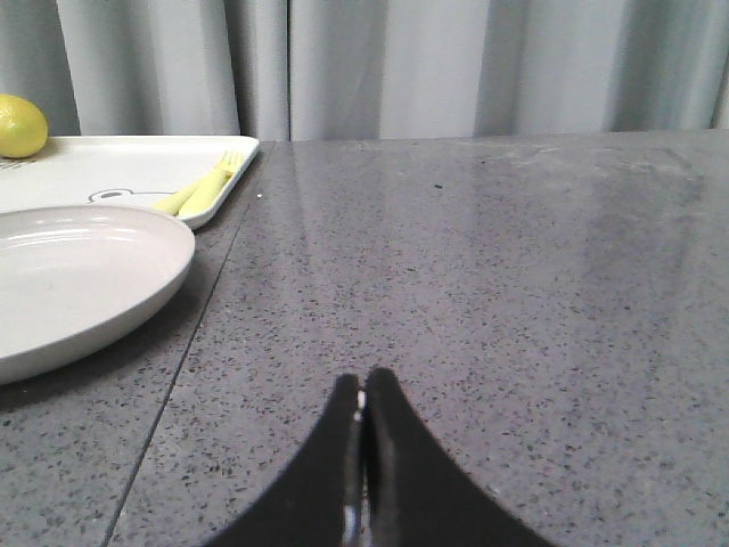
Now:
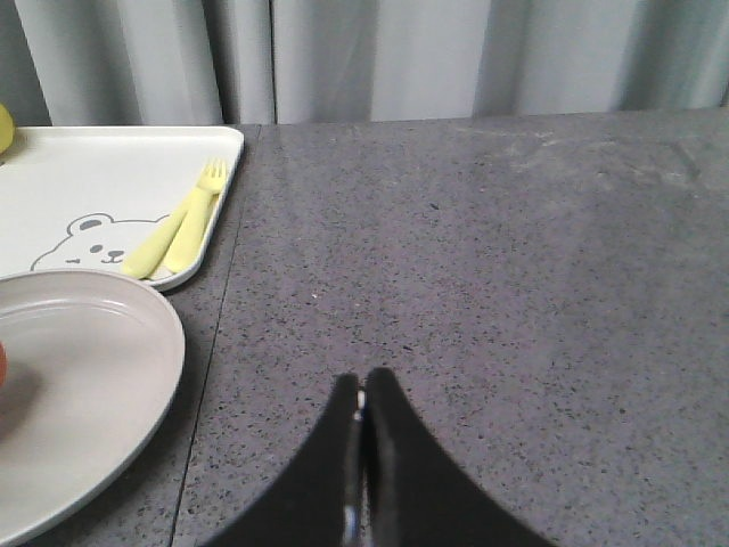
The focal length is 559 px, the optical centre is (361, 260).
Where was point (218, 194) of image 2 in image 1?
[230, 175]
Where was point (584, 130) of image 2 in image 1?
[581, 142]
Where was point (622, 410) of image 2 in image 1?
[627, 309]
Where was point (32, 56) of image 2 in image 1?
[70, 74]
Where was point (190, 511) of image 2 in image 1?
[191, 371]
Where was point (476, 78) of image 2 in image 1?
[476, 99]
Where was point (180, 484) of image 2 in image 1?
[182, 355]
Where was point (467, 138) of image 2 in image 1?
[469, 148]
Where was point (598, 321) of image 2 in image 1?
[600, 254]
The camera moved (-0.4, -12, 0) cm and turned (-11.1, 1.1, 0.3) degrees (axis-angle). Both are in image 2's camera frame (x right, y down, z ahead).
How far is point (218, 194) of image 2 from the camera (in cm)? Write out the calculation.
Match in image 1: (230, 175)
Lens distortion: small
Corrected for the turn = (230, 175) rotated by (11.1, -1.1, -0.3) degrees = (211, 59)
Parallax in y = 59 − 194 = -135 px
Pixels from centre = 59 − 260 = -201 px
Depth = (focal length × move down − pixels from centre × move ahead) ÷ parallax = (559 × (-12) − (-201) × 0) ÷ (-135) = (-6708 − 0) ÷ (-135) = -6708 ÷ (-135) = 49.7 cm
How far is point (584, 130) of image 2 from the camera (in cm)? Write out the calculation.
Match in image 1: (581, 142)
Lens distortion: small
Corrected for the turn = (581, 142) rotated by (11.1, -1.1, -0.3) degrees = (581, 23)
Parallax in y = 23 − 130 = -107 px
Pixels from centre = 23 − 260 = -237 px
Depth = (focal length × move down − pixels from centre × move ahead) ÷ parallax = (559 × (-12) − (-237) × 0) ÷ (-107) = (-6708 − 0) ÷ (-107) = -6708 ÷ (-107) = 62.7 cm
